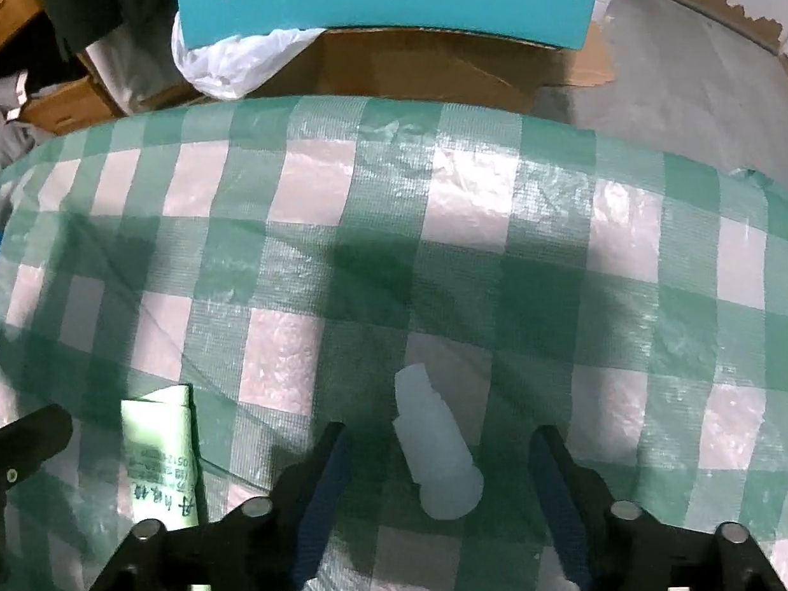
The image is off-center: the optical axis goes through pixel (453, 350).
Q: Hey, could you tell me where the white tube sits relative to the gripper camera? Give me x, y, z in inches, with the axes defined as x right, y down, z forward.
A: (-0.1, 1.5, 5.1)
